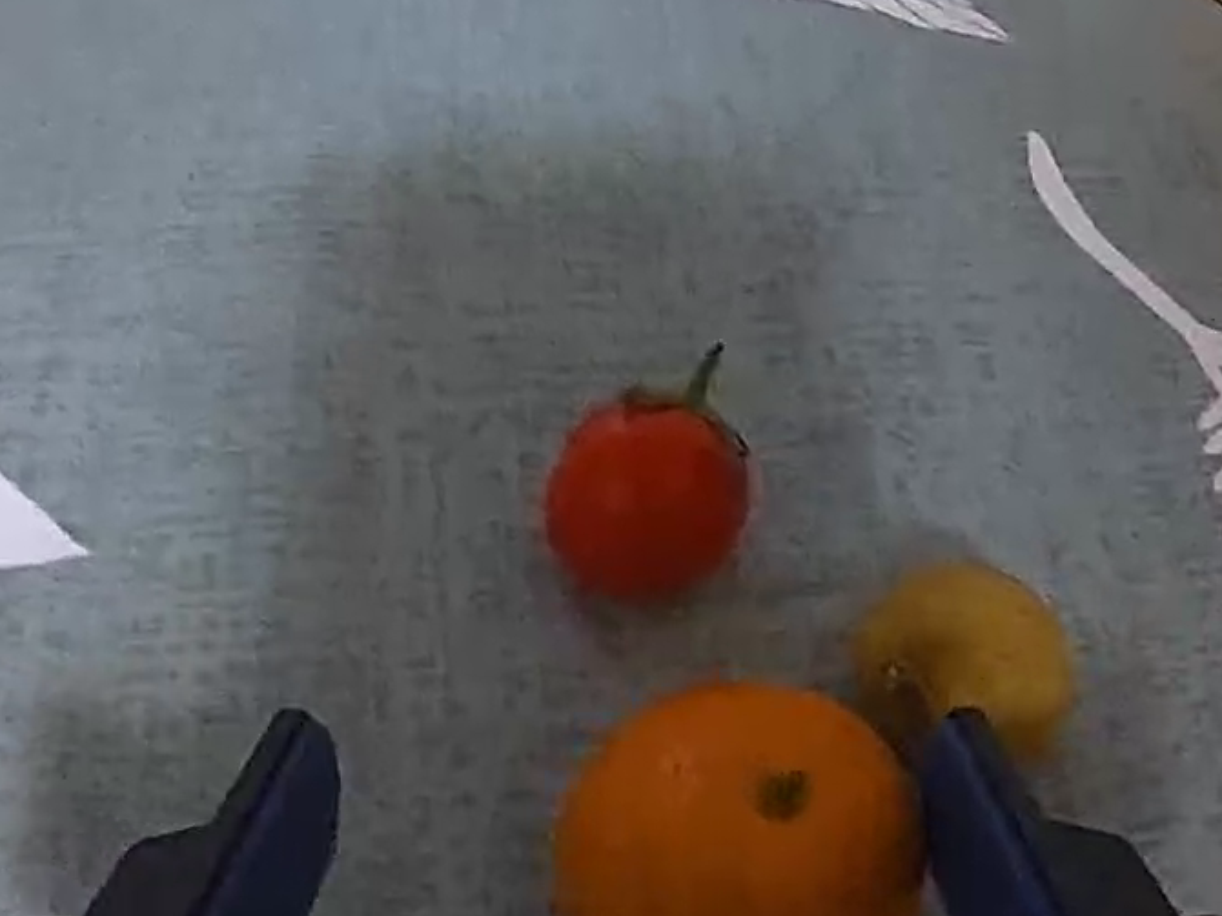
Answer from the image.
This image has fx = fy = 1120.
depth reading for the tomato at [647, 499] = 13.9 centimetres
depth reading for the small fruit at [738, 853] = 10.0 centimetres
width (the tomato at [647, 499]) = 2.8 centimetres
